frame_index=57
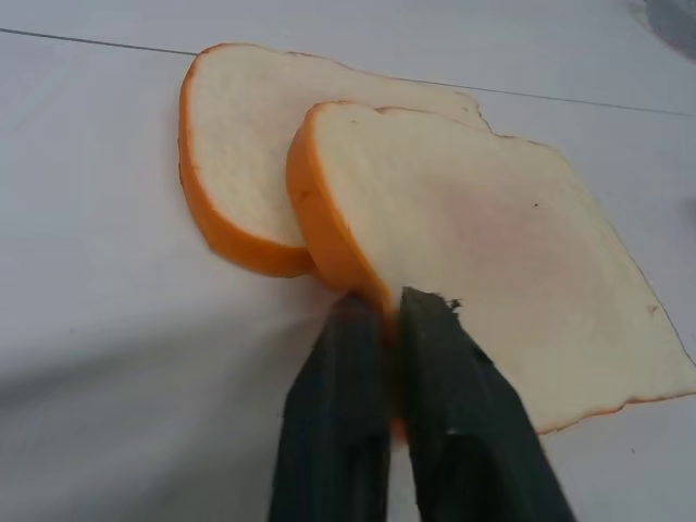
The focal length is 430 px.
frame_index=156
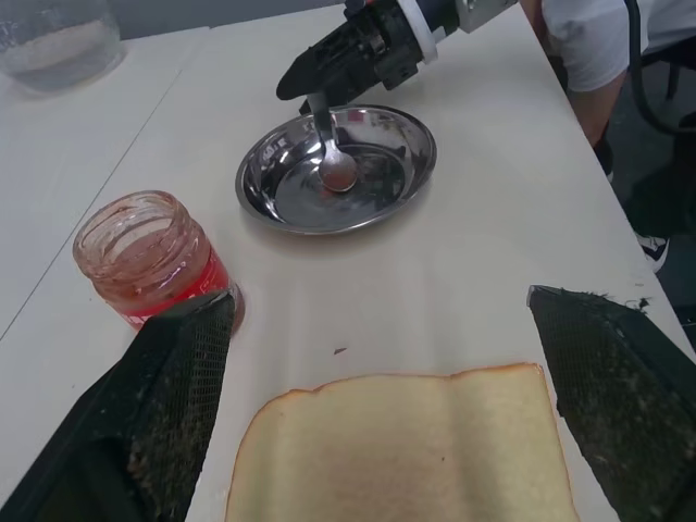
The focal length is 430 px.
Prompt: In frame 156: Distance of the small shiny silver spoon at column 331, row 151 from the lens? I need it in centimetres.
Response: roughly 32.0 cm

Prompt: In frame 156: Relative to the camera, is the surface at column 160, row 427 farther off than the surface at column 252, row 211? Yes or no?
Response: no

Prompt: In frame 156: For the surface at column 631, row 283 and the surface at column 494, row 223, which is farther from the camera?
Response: the surface at column 494, row 223

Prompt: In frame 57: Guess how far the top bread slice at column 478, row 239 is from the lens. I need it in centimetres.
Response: roughly 12.4 cm

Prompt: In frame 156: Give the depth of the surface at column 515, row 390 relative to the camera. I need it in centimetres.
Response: roughly 19.1 cm

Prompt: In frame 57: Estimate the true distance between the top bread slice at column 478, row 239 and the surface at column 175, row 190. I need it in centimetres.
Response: roughly 8.8 cm

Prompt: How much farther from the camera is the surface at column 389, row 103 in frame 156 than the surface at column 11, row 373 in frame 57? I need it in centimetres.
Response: 29.3 cm

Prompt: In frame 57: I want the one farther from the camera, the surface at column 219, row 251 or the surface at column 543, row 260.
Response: the surface at column 543, row 260

